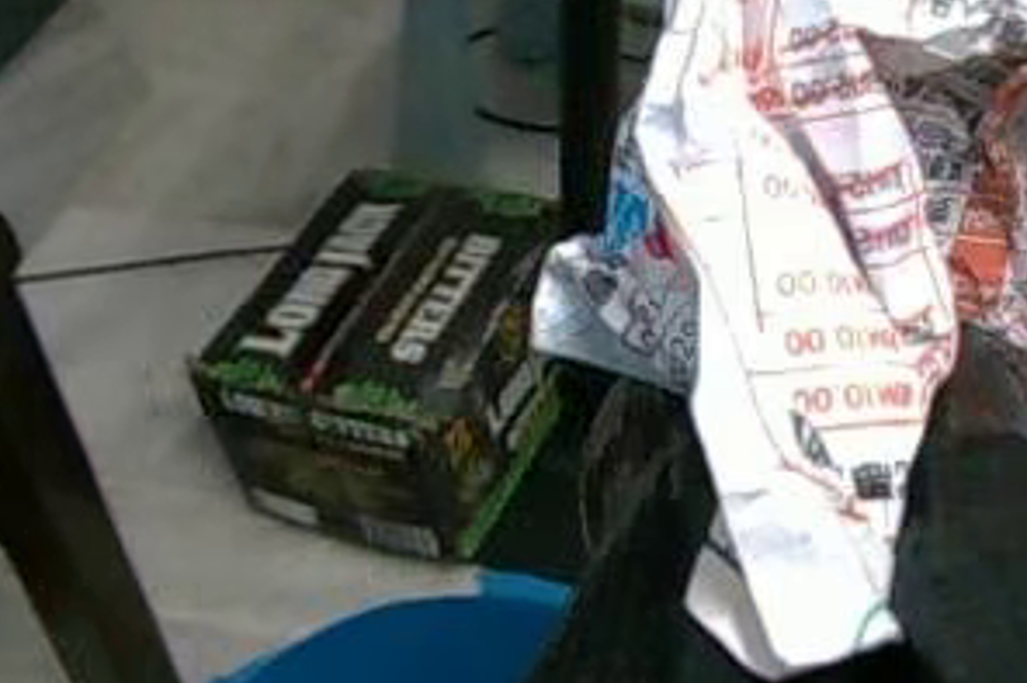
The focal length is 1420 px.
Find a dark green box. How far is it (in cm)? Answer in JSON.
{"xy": [379, 390], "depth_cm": 90.1}
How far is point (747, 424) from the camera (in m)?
0.066
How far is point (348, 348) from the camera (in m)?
0.928
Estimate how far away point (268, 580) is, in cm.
96.8
